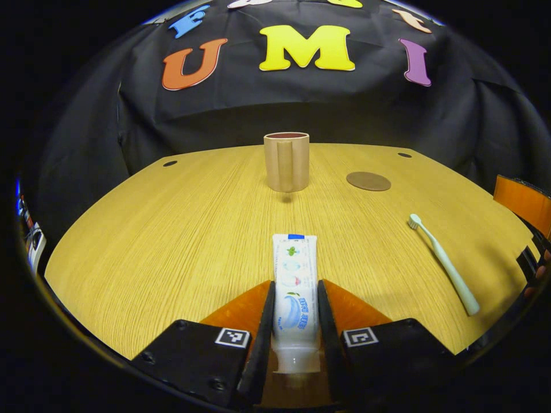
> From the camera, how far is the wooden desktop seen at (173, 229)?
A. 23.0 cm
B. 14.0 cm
A
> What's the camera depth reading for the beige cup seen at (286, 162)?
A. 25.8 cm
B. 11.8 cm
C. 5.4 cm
A
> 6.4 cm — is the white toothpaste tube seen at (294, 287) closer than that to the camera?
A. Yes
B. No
B
